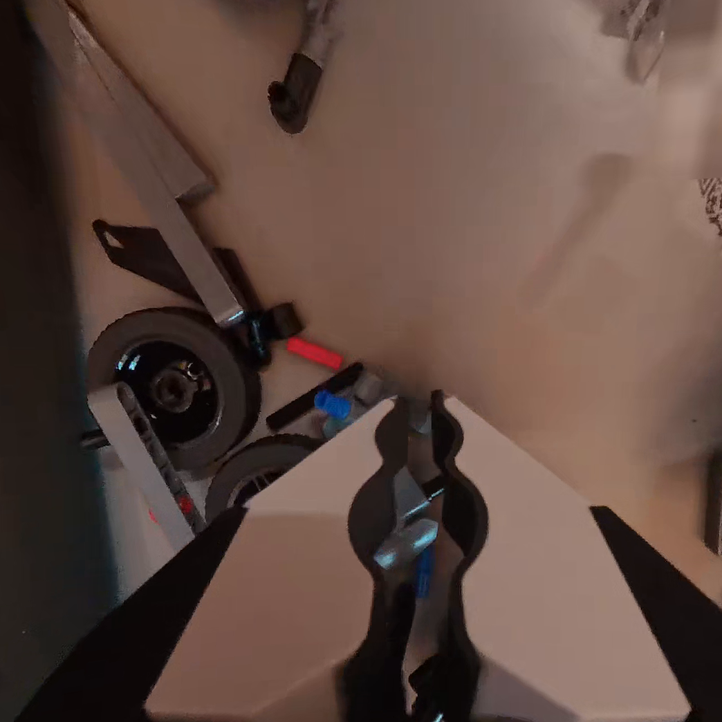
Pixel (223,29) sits 158 mm from the camera.
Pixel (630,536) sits 82 mm from the camera.
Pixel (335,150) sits 157 mm from the camera.
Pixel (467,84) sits 152 mm from the camera.
